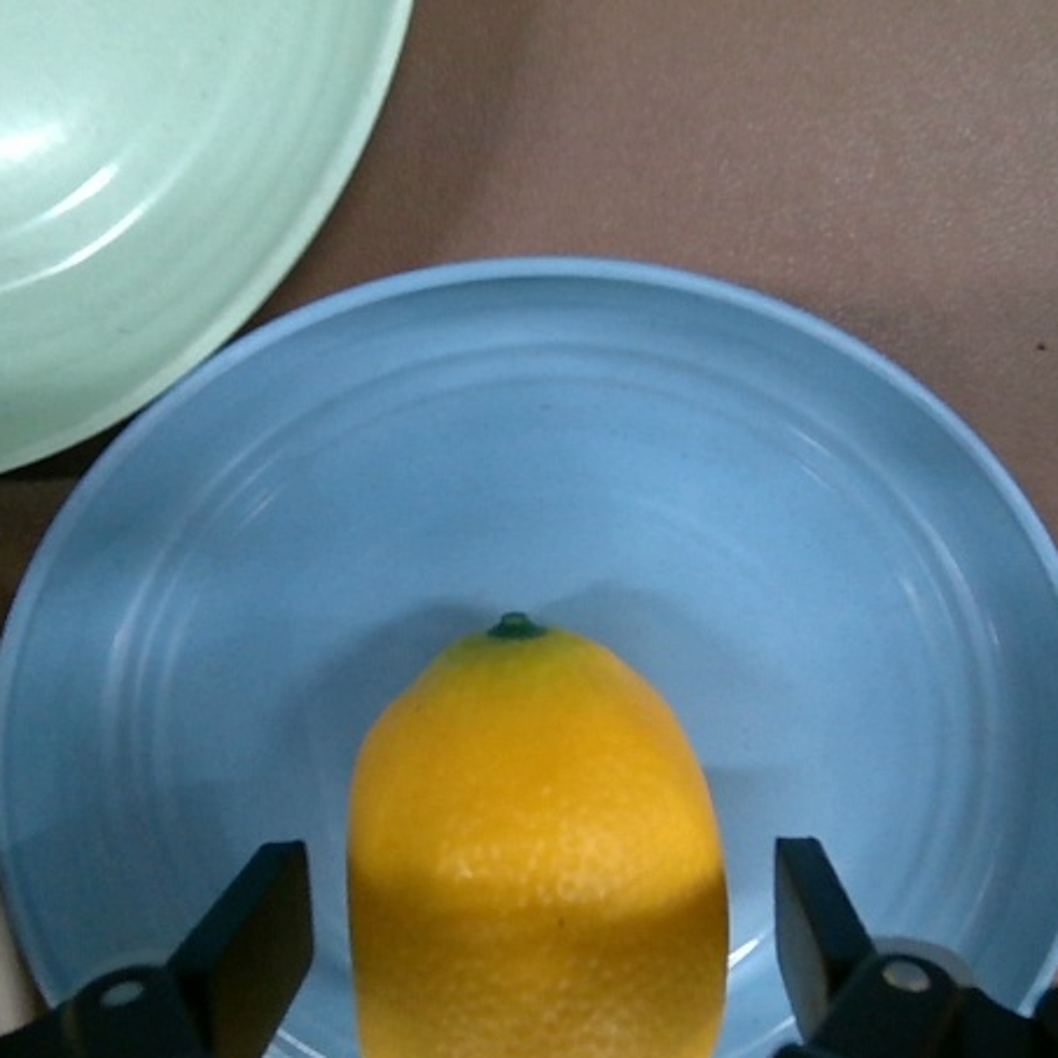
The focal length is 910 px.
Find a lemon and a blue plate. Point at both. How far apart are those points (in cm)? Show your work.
Lemon: pixel (536, 865), depth ~ 12.5 cm
Blue plate: pixel (645, 456), depth ~ 16.0 cm
Gap across the image ~ 6.2 cm
Depth gap = 16.0 - 12.5 = 3.5 cm
Distance = sqrt(gap across the image**2 + depth gap**2) = sqrt(6.2**2 + 3.5**2) = 7.1 cm
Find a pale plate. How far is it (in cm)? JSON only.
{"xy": [99, 159], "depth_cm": 14.3}
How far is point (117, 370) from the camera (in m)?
0.141
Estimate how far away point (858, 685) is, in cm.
16.9
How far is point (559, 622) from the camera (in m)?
0.167
